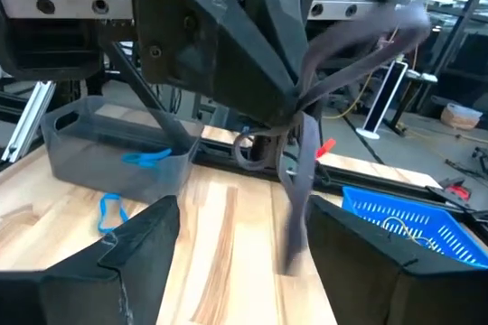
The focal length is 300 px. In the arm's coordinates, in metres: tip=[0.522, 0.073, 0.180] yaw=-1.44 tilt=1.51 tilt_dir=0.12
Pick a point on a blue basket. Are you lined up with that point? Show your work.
Blue basket: pixel (430, 224)
Where the gripper would land, going straight down: (247, 210)
Offset right in the picture ≈ 0.325 m
Offset up in the picture ≈ 0.252 m, ignoring height (the point only appears below the landing spot because of the viewpoint)
Picture right, in the arm's axes = (cos(yaw), sin(yaw)) = (cos(-1.44), sin(-1.44)) = (0.130, -0.991)
Picture up, in the arm's axes = (-sin(yaw), cos(yaw)) = (0.991, 0.130)
Move = offset right × picture right + offset up × picture up = 0.325 × (0.130, -0.991) + 0.252 × (0.991, 0.130) = (0.292, -0.289) m
New position = tip + move = (0.522, 0.073) + (0.292, -0.289) = (0.814, -0.216) m
Length of the move = √(0.292² + (-0.289)²) = 0.411 m
Lined up (within 0.02 m)? 0.411 ≥ 0.02, so no
